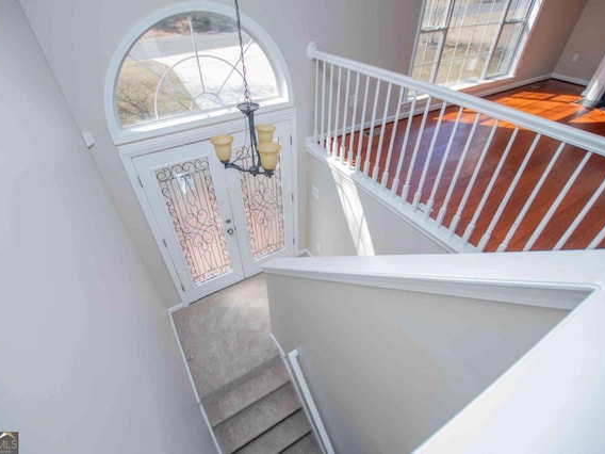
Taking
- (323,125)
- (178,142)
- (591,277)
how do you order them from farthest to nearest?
(323,125) > (178,142) > (591,277)

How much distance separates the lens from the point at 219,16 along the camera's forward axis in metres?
2.46

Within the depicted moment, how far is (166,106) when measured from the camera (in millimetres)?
2656

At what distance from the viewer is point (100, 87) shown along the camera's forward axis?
2223mm

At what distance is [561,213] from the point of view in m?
2.13

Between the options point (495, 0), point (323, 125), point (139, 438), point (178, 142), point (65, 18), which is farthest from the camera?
point (495, 0)

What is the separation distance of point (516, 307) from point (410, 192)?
206cm

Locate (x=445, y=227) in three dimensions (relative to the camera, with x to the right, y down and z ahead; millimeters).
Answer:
(1065, 3, 2172)

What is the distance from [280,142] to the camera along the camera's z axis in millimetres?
3316

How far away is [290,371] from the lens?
3.03 m

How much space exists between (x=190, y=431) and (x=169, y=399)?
0.39 metres

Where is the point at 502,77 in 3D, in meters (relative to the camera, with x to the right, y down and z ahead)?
(3.21, -2.42, 4.72)

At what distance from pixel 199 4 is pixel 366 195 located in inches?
84.3

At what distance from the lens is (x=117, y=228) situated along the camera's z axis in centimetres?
228

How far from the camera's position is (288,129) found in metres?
3.28

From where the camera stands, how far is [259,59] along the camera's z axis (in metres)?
2.87

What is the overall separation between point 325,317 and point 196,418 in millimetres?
1657

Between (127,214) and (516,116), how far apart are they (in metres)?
3.18

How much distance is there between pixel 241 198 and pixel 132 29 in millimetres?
1836

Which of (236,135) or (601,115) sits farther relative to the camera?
(601,115)

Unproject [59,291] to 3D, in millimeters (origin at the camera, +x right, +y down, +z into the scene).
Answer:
(-755, 199, 859)

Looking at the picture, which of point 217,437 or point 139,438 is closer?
point 139,438

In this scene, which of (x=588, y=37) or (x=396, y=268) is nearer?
(x=396, y=268)
